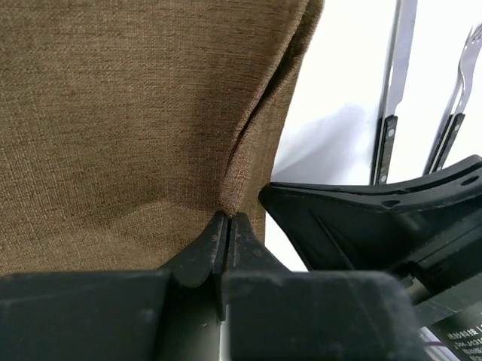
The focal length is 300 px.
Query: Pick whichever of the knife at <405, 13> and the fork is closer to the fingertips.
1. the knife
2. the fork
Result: 1
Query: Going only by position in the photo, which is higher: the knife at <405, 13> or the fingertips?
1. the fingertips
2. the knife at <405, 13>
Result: 2
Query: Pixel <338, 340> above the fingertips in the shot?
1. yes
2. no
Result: 2
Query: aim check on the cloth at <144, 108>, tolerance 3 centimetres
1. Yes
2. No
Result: 2
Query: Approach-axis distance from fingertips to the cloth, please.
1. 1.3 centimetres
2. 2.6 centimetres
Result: 2
